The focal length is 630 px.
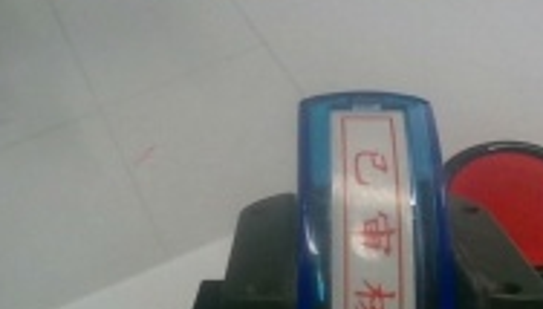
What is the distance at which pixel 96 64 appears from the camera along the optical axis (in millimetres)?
344

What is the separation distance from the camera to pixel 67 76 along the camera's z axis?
34.0 centimetres

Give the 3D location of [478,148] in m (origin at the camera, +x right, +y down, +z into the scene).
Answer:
(0.088, -0.002, 0.265)

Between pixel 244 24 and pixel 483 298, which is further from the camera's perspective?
pixel 244 24

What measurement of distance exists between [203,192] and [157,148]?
3.6 cm

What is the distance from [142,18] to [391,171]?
29.7 centimetres

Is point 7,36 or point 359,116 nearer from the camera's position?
point 359,116

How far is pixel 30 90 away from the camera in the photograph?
33.6cm

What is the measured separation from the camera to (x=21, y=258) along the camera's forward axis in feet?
0.887

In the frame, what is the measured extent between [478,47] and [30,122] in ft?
0.752

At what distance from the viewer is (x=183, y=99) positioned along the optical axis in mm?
321

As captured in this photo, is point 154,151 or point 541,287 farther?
point 154,151

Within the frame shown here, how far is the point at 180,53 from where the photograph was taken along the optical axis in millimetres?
343

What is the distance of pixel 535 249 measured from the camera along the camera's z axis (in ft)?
0.761

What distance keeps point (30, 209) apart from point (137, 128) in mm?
62

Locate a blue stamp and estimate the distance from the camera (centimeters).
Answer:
[371,261], 8.7 centimeters

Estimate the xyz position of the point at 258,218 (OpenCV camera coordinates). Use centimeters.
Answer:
(-0.2, 1.0, 10.0)

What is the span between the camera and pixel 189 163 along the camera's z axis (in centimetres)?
29.4
